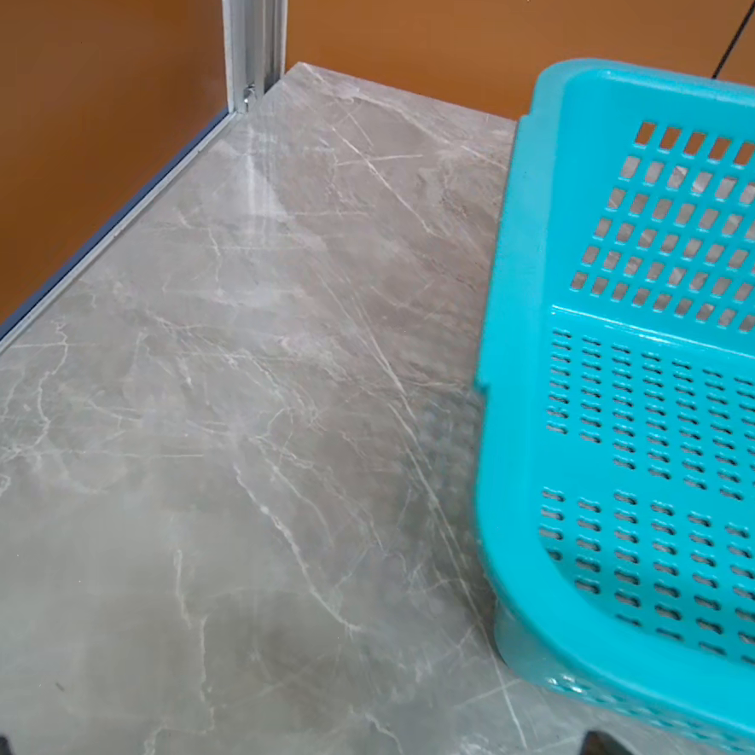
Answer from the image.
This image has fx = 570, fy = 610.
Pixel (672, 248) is 4.1 cm above the table.
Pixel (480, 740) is 0.0 cm above the table.
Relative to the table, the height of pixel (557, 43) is 4.6 cm.
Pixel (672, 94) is 10.3 cm above the table.
